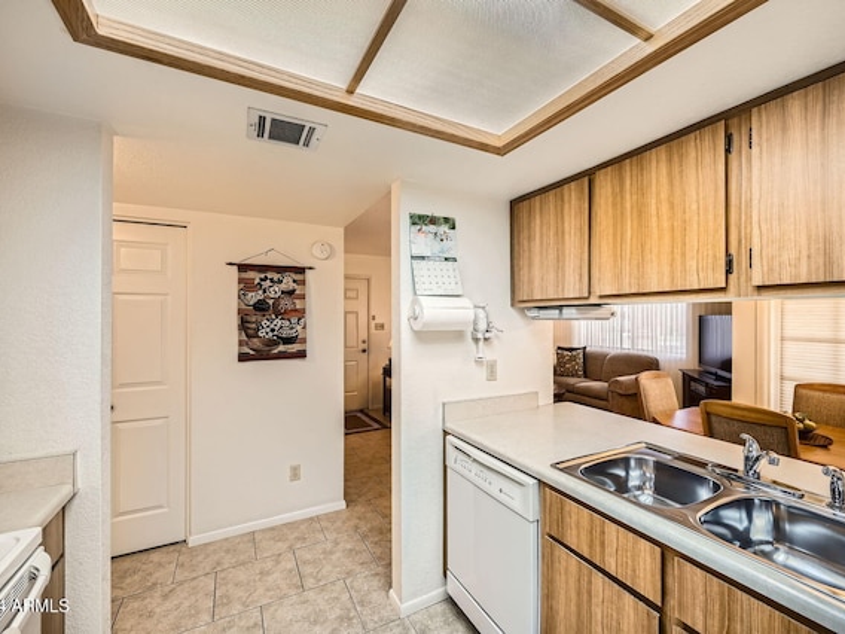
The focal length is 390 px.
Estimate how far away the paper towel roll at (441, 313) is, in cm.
189.9
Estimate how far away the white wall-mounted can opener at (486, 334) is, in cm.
213.3
